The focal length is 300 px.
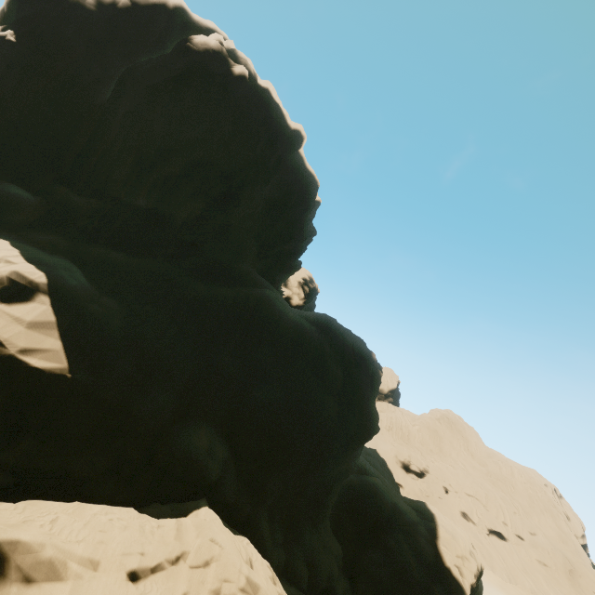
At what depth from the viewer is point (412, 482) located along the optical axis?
64875mm

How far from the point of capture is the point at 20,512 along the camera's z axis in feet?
30.5

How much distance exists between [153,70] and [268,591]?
102 ft

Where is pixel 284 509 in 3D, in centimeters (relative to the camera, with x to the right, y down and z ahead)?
(-103, 1623, 2283)

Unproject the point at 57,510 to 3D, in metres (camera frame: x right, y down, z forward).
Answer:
(-8.28, 7.35, 10.25)

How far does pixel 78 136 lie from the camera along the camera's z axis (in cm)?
2286

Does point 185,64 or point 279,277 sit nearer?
point 185,64

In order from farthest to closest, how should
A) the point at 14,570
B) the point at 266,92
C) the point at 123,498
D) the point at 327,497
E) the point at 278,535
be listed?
1. the point at 266,92
2. the point at 327,497
3. the point at 278,535
4. the point at 123,498
5. the point at 14,570

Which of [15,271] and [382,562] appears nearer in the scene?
[15,271]

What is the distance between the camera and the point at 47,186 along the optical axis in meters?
21.8

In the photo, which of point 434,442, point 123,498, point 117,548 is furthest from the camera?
point 434,442

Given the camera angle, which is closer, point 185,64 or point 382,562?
point 185,64

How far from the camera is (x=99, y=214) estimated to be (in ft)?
77.3

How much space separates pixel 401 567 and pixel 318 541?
8.42 meters

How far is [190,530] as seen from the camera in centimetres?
1230

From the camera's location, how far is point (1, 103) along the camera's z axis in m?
19.9

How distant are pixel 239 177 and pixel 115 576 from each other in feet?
92.0

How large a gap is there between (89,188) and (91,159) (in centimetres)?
231

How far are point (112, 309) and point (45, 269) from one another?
13.3ft

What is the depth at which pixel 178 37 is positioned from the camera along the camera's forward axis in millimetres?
24344

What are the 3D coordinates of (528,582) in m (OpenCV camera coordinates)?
(35.94, 44.33, 46.28)

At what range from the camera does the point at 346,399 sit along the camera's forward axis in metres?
27.7

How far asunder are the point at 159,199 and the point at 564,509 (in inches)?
3560
